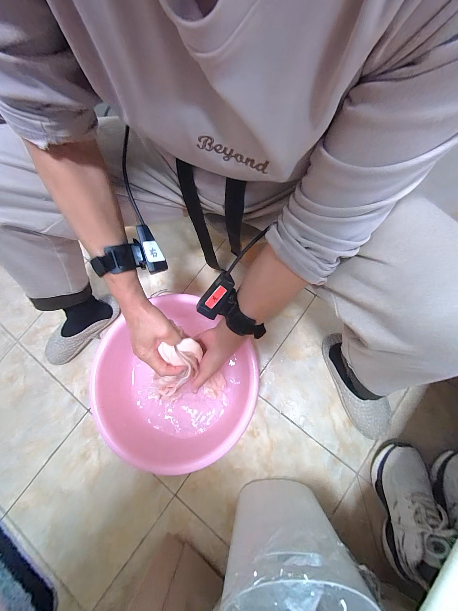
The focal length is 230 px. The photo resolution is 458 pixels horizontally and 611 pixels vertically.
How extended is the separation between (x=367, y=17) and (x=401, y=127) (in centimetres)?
6.1

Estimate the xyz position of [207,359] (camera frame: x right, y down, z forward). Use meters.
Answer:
(-0.036, 0.089, 0.386)

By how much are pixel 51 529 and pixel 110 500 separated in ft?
0.51

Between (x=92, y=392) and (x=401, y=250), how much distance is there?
0.57m

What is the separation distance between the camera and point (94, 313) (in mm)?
605

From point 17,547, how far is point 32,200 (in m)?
0.76

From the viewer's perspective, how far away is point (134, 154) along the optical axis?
1.079 ft

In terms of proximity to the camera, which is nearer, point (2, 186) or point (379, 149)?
point (379, 149)

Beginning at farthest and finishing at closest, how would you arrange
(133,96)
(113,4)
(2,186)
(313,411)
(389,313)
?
1. (313,411)
2. (2,186)
3. (389,313)
4. (133,96)
5. (113,4)

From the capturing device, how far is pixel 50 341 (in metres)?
0.63

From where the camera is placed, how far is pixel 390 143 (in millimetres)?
155

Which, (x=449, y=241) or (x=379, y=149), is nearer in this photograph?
(x=379, y=149)

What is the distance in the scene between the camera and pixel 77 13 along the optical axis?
14.6 centimetres

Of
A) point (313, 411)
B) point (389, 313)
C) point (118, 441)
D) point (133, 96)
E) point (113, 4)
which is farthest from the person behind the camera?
point (313, 411)

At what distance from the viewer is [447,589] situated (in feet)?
0.80

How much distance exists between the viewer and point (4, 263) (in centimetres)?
40.3

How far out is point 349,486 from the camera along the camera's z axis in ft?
1.66

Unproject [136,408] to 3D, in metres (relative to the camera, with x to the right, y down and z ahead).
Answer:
(-0.219, 0.242, 0.550)

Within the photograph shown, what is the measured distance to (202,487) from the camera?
534 mm

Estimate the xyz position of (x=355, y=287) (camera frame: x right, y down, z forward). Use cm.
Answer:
(13.7, -1.9, 25.1)

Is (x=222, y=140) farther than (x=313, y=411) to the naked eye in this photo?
No

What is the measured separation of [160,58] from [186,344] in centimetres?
30.5

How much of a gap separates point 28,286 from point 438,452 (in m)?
0.90
